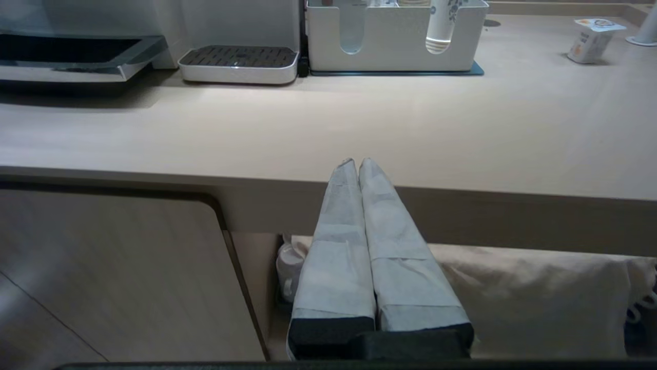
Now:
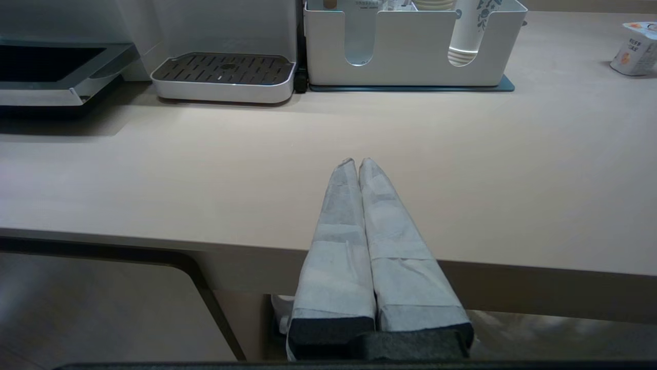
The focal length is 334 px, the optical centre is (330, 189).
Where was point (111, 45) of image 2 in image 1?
[145, 37]
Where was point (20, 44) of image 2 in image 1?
[70, 38]
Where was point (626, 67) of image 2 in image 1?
[579, 56]
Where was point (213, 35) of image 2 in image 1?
[229, 30]
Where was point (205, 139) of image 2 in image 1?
[224, 110]
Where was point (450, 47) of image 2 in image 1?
[427, 38]
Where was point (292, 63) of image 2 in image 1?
[296, 53]
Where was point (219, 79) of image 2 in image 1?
[235, 64]
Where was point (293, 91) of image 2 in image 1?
[297, 75]
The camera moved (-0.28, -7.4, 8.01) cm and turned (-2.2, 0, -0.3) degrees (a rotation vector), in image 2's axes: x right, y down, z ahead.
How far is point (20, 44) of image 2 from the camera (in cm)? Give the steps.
Same point in image 1: (70, 38)
Lens distortion: small
With the camera's turn undone = (70, 38) rotated by (2.2, 0, 0.3) degrees = (66, 21)
Shift in x = 66 − 20 = 46 px
Pixels from centre = 66 − 330 = -264 px
Depth = (focal length × move right − pixels from centre × move ahead) / shift = (334 × (-0.28) − (-264) × 8.01) / 46 = (-93.52 − (-2114.64)) / 46 = 2021.12 / 46 = 43.9 cm
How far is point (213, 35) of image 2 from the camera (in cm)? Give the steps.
Same point in image 1: (229, 30)
Lens distortion: small
With the camera's turn undone = (229, 30) rotated by (2.2, 0, 0.3) degrees = (228, 13)
Shift in y = 13 − 35 = -22 px
Pixels from centre = 13 − 189 = -176 px
Depth = (focal length × move down − pixels from centre × move ahead) / shift = (334 × (-7.4) − (-176) × 8.01) / (-22) = (-2471.6 − (-1409.76)) / (-22) = -1061.84 / (-22) = 48.3 cm
